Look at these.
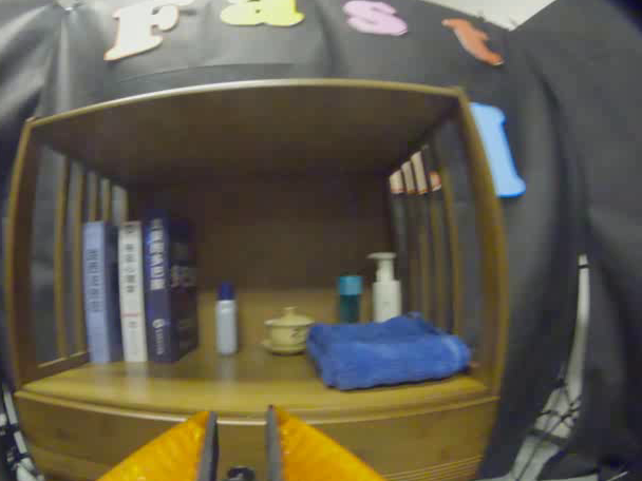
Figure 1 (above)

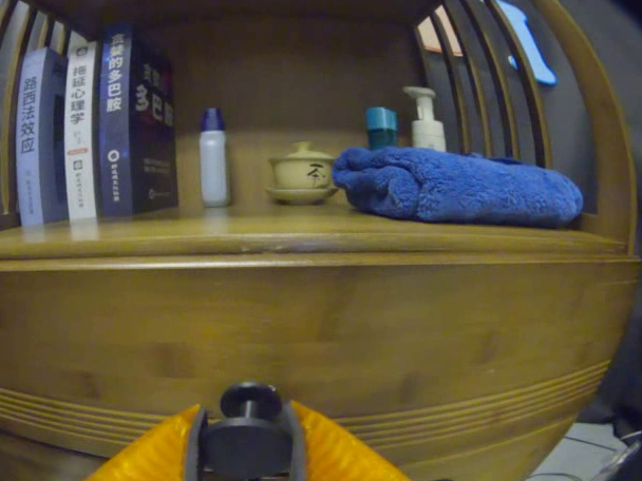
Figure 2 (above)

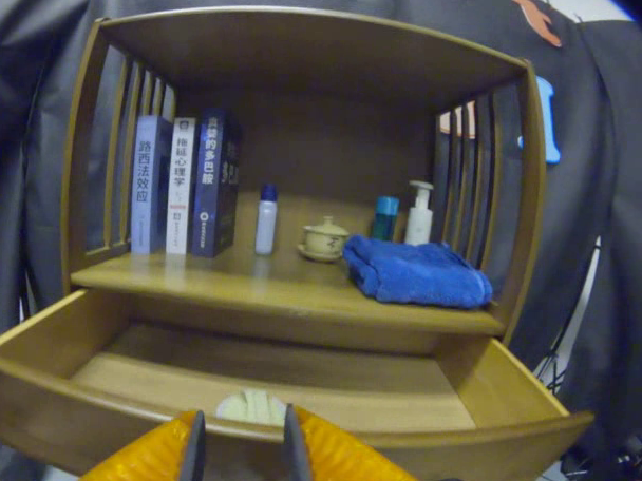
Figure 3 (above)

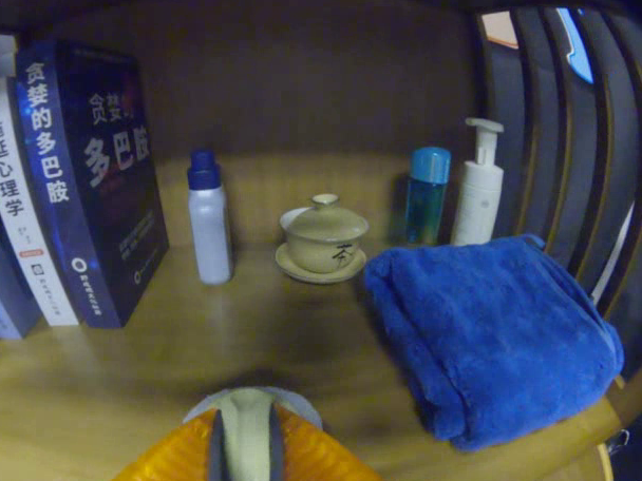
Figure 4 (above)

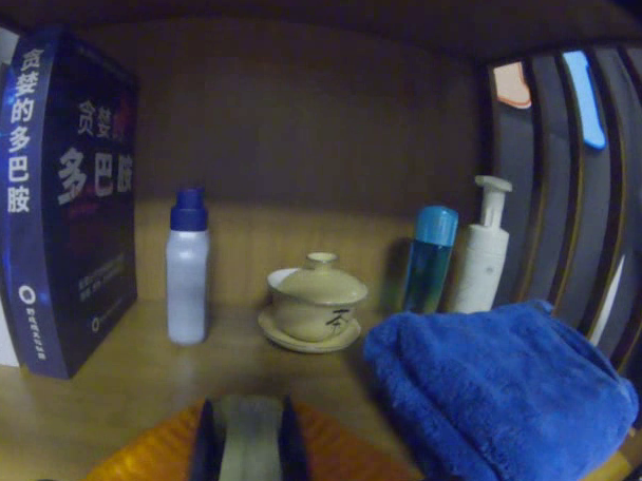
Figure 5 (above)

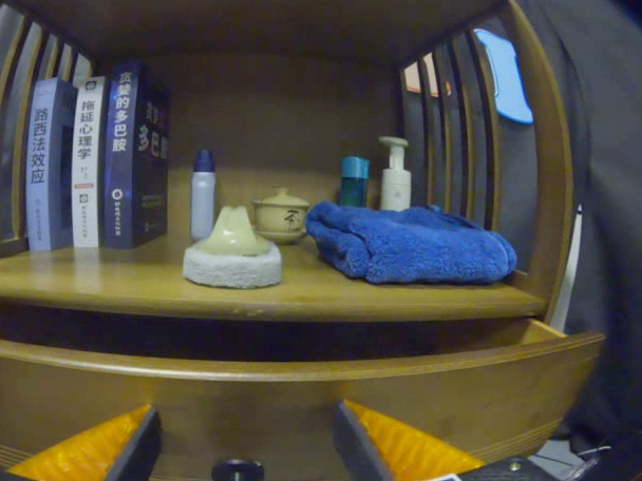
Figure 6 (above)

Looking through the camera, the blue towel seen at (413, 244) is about 27cm away.
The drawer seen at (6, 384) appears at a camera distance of 10cm.
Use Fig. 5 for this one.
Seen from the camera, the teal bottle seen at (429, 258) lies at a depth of 30cm.
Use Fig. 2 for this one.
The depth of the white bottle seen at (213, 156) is 38cm.
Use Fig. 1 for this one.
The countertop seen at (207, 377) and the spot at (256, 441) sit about 16cm from each other.
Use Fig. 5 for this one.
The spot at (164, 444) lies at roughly 9cm from the camera.
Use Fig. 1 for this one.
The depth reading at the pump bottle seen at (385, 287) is 60cm.
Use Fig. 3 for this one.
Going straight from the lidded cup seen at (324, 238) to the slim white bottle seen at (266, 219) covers 11cm.
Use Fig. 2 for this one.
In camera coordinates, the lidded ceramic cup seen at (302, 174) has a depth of 38cm.
